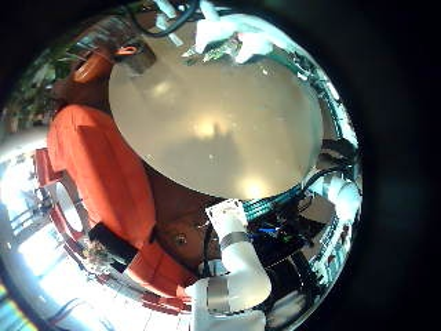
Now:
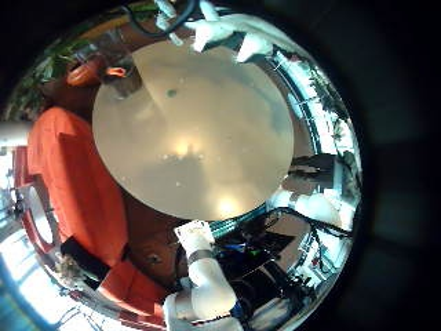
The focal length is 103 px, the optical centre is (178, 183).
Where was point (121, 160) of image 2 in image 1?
[146, 138]
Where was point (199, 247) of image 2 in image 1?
[233, 229]
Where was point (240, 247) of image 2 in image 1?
[272, 232]
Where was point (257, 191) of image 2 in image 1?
[292, 169]
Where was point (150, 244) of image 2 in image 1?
[178, 226]
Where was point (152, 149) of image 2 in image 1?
[178, 122]
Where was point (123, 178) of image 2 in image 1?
[148, 155]
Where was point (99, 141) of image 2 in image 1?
[120, 122]
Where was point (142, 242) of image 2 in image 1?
[169, 224]
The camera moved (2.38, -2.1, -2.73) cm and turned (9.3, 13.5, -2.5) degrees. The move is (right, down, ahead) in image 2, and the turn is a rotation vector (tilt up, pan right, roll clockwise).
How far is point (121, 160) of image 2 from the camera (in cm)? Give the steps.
Same point in image 1: (146, 138)
Lens distortion: too large to triangulate
Depth ≈ 29.8 cm
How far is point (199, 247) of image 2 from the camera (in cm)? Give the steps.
Same point in image 1: (233, 229)
Lens distortion: too large to triangulate
Depth ≈ 30.4 cm
